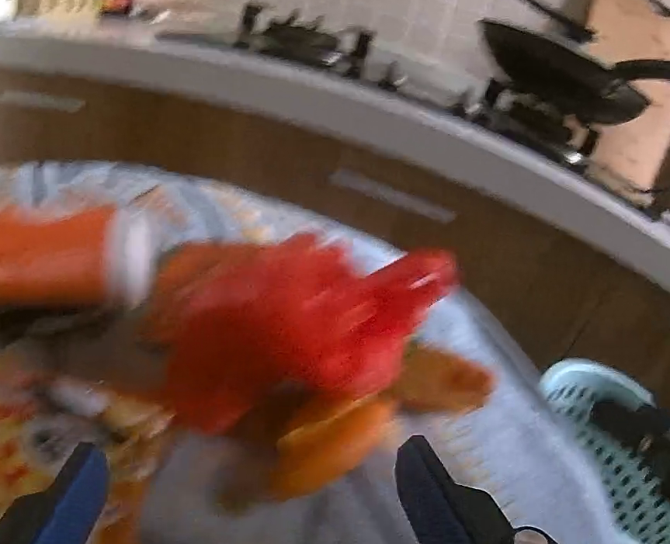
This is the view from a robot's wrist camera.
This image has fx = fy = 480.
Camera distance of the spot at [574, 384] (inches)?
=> 20.0 inches.
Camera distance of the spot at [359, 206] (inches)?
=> 21.4 inches.
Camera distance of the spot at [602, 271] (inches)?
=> 20.5 inches.
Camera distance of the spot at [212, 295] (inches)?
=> 8.4 inches.
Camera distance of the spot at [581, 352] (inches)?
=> 22.9 inches.
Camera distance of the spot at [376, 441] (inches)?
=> 8.8 inches.
